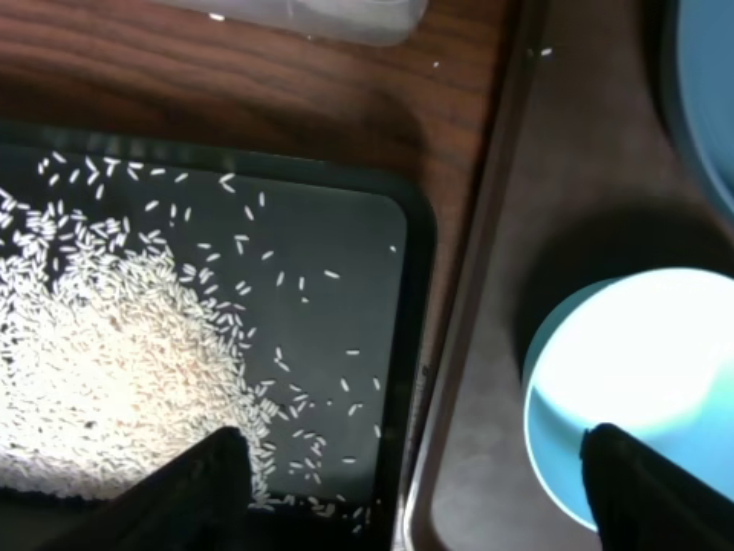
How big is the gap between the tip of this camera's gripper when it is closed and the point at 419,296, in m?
0.148

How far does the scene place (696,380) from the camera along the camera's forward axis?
9.19 inches

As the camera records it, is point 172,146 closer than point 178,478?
No

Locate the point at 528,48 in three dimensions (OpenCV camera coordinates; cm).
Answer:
(7.4, -10.5, 22.2)

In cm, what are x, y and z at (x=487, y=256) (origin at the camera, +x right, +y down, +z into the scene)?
(5.8, -0.9, 23.5)

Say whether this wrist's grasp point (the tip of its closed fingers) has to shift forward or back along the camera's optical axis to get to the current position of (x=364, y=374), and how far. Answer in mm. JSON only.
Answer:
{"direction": "forward", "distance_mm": 151}

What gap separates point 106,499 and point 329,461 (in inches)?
4.44

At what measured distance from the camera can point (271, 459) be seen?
0.254 meters

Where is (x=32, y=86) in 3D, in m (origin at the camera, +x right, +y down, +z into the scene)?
(-0.150, -0.085, 0.237)

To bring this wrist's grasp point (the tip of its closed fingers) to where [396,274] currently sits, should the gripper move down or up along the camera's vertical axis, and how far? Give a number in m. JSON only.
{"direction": "up", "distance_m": 0.034}

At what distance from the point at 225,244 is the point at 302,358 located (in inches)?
2.58

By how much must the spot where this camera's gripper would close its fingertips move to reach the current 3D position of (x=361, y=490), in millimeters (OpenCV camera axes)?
(-10, 77, 161)

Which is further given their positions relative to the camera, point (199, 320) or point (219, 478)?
point (199, 320)

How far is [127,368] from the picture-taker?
0.816 feet

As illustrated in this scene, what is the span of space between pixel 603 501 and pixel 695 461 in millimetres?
189

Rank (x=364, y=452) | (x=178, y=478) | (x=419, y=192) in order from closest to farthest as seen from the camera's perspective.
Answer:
(x=178, y=478) < (x=419, y=192) < (x=364, y=452)

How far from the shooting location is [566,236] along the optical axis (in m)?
0.233

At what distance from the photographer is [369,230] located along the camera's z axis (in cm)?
23.6

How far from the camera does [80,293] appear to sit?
0.802ft

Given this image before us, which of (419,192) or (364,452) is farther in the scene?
(364,452)

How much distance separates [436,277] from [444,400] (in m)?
0.061

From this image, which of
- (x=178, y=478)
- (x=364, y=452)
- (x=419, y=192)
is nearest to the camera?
(x=178, y=478)

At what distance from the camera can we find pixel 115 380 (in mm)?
250

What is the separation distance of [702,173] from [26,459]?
1.113 feet

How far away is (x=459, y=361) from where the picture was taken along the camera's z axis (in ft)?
0.797

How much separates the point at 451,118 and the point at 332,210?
7.1 centimetres

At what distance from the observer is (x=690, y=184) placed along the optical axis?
8.92 inches
